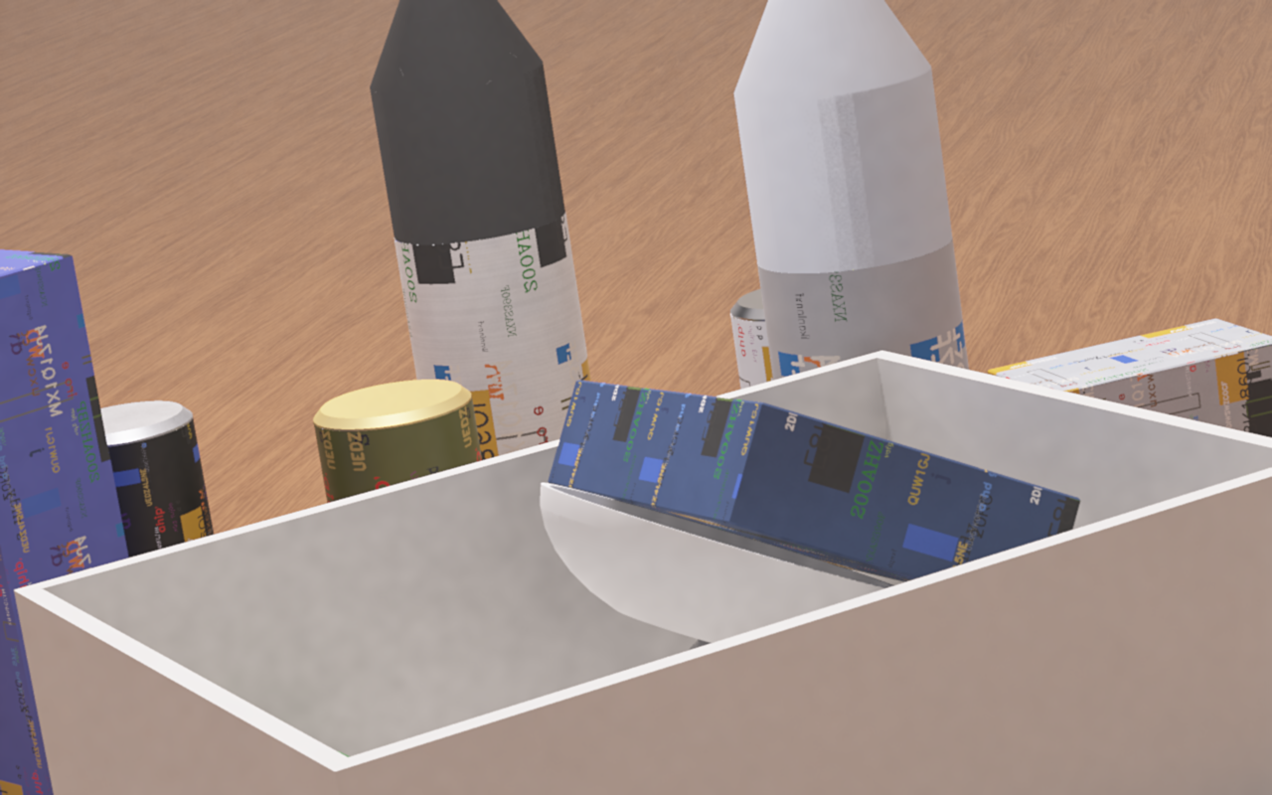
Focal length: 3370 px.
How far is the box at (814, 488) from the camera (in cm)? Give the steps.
Actual span ≈ 4.8 cm
Edge pixels: (796, 552), (833, 424)
Span in pixels = √((833 - 796)² + (552 - 424)²) = 133 px
Distance from the camera = focal length × actual span / span in pixels = 3370 × 4.8 / 133 = 121.6 cm
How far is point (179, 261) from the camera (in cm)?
263.0
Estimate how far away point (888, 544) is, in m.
1.181
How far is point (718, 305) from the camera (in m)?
2.185
